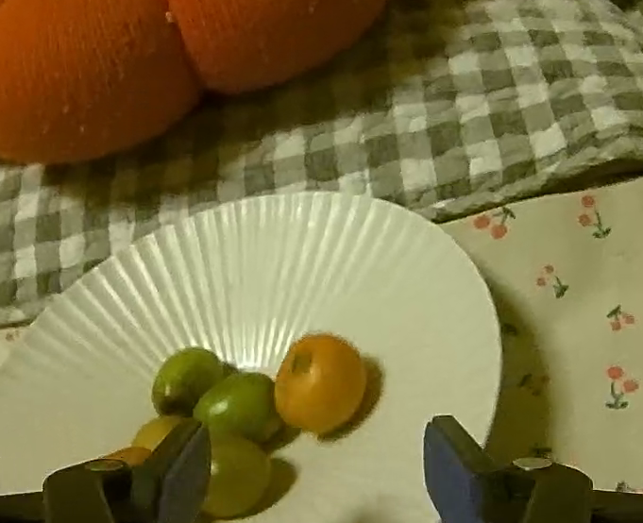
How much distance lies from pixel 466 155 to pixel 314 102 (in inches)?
3.46

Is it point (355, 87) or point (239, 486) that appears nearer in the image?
point (239, 486)

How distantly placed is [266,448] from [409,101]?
181mm

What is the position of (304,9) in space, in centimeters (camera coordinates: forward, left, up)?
(31.3, 0.8, 11.7)

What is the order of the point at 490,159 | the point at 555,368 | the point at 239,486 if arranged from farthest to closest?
1. the point at 490,159
2. the point at 555,368
3. the point at 239,486

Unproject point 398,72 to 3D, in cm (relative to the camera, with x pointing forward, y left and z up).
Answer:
(35.3, -4.0, 9.8)

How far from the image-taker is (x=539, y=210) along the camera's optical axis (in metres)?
0.283

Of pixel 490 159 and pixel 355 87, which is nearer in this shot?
pixel 490 159

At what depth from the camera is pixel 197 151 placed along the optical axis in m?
0.362

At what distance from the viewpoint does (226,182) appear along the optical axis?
0.347 metres

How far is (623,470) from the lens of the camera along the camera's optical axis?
0.686 ft

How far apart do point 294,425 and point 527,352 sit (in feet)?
0.303

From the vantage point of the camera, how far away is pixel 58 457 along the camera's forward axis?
0.263 meters

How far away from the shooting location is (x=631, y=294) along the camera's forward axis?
260 millimetres

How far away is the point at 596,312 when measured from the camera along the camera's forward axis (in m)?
0.261

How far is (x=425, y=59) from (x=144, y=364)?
8.18 inches

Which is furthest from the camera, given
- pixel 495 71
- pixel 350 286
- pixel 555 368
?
pixel 495 71

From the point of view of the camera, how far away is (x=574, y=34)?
350 millimetres

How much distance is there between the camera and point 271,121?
35.7 centimetres

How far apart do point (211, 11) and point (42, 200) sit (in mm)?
148

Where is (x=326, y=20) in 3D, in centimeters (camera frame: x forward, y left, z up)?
(31.9, -0.2, 11.4)

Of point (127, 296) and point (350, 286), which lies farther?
point (127, 296)

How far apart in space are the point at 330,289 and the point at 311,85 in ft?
0.426
